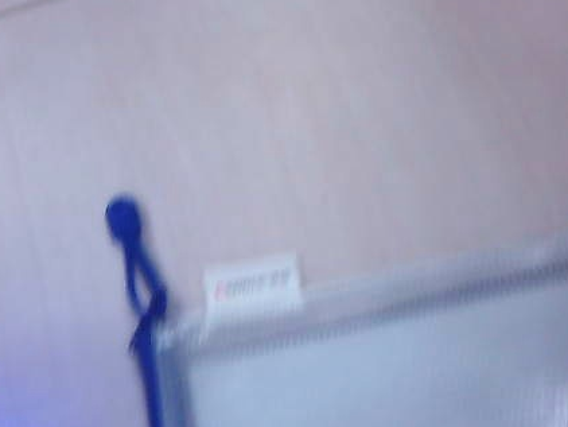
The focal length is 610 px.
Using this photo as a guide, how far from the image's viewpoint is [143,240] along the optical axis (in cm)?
29.2

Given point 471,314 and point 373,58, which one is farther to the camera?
point 373,58

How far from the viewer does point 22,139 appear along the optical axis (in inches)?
12.90

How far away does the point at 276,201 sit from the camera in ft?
0.962

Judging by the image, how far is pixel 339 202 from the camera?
0.289m

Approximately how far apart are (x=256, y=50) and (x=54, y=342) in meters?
0.182

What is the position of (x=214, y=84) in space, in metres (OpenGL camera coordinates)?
(-0.037, 0.069, -0.328)

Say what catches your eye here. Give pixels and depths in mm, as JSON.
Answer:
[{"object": "zipper", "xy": [156, 402], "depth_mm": 257}, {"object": "bag", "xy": [439, 415], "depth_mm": 241}]

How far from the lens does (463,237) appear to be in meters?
0.275

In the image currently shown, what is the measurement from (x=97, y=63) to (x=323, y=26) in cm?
12.8

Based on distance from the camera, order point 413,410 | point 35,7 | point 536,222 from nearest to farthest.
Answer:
point 413,410, point 536,222, point 35,7

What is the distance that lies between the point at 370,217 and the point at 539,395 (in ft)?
0.330

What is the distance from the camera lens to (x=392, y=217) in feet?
0.928

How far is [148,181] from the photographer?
30.6 centimetres

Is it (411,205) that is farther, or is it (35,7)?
(35,7)

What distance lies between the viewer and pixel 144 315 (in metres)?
0.274

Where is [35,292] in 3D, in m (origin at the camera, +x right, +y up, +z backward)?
(-0.117, -0.037, -0.286)

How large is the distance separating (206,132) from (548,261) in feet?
0.567
